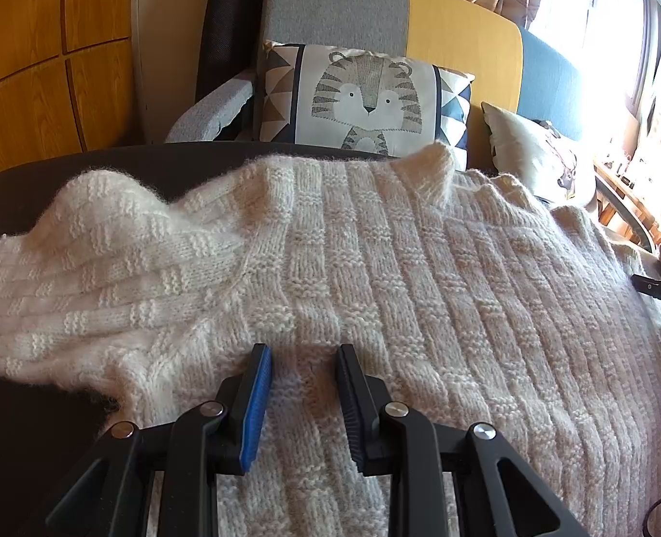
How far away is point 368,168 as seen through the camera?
21.1 centimetres

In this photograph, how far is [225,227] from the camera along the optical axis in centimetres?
15.8

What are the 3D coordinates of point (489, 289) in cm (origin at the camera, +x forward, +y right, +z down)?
(15.6, 9.3, 1.2)

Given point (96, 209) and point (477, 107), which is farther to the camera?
point (477, 107)

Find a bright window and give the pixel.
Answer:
[622, 33]

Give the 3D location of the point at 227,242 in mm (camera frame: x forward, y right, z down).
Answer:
(150, -54, -14)

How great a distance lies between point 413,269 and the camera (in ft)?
0.52

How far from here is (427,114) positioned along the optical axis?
59.6 centimetres

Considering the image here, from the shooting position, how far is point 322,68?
56.0 cm

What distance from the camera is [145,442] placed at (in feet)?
0.20

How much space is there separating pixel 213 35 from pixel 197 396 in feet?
3.05

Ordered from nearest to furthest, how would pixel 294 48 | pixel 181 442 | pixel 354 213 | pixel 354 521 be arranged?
pixel 181 442, pixel 354 521, pixel 354 213, pixel 294 48

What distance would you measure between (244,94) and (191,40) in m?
0.59

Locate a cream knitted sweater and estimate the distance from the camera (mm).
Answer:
(405, 274), 155 mm

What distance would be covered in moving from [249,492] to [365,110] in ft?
2.21

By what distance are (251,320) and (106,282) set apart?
8.0 cm

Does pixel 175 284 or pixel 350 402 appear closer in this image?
pixel 350 402

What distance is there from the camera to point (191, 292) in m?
0.13

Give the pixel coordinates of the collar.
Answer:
[434,163]

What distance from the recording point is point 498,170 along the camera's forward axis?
0.67 m
